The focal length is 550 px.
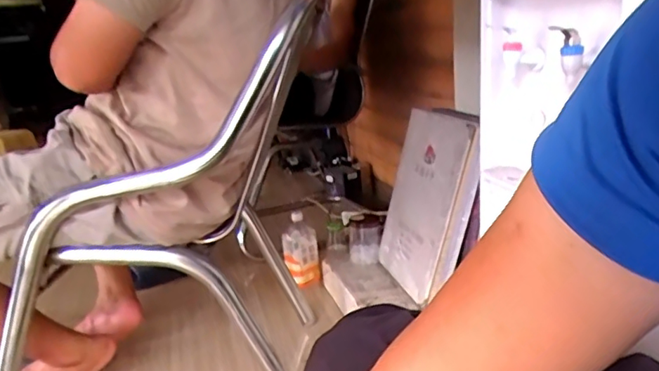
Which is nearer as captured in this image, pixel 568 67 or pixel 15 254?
pixel 568 67

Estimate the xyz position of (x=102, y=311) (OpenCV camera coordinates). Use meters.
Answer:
(-0.526, 0.293, 1.265)

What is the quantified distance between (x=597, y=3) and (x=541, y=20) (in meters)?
0.08

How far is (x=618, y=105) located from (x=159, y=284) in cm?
157.8

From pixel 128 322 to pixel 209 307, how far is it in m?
0.32

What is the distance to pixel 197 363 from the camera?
1.23 m

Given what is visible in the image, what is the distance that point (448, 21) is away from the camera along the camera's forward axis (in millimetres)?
2334

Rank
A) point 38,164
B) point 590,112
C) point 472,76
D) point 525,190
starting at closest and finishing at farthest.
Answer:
point 590,112
point 525,190
point 38,164
point 472,76

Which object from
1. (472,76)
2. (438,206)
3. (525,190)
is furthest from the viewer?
(472,76)

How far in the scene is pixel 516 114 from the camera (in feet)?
2.70

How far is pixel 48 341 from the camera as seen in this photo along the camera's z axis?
995 millimetres

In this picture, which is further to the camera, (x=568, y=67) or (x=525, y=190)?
(x=568, y=67)

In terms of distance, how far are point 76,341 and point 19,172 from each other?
407mm

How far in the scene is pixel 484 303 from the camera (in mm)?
295

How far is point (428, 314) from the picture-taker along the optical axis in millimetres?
337

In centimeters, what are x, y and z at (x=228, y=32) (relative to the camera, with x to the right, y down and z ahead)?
(-16.8, -25.4, 90.7)

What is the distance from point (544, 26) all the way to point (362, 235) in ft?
3.15

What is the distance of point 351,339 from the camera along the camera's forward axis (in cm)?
45.6

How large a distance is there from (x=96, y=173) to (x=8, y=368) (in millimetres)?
401

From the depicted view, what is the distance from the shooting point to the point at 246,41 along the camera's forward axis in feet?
3.05

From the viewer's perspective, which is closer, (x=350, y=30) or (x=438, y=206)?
(x=438, y=206)

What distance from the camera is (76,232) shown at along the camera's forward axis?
85.0 centimetres

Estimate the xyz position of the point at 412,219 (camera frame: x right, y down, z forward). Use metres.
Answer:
(0.209, 0.086, 1.379)
